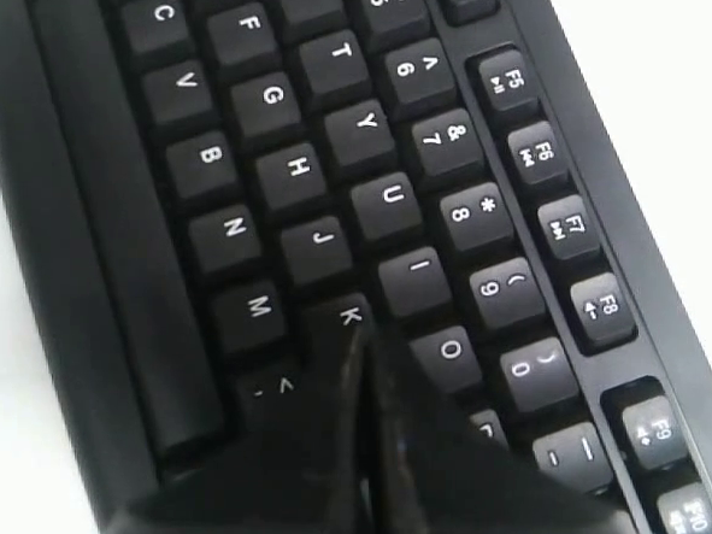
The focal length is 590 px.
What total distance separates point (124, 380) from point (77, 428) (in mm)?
16

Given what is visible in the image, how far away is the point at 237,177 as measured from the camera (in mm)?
141

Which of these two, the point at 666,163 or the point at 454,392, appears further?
the point at 666,163

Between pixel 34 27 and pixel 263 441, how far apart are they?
0.425 feet

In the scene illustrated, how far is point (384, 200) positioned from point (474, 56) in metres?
0.04

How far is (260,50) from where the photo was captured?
5.64 inches

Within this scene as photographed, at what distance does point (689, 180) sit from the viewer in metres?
0.16

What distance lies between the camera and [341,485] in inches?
2.51

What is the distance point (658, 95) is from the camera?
0.536 ft

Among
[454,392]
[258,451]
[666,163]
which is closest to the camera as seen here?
[258,451]

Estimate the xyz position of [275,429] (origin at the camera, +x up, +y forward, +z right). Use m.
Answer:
(-0.021, 0.079, -0.011)

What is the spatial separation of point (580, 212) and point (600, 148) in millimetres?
18

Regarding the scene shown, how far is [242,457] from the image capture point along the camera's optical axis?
2.82 inches

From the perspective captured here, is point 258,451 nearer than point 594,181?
Yes

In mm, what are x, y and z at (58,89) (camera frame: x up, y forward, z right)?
(43, 145, -73)

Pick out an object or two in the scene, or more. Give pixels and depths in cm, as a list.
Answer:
- long space bar (106, 210): 14.1 cm

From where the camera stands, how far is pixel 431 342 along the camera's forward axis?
13.5 cm

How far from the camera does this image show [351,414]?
0.279 ft
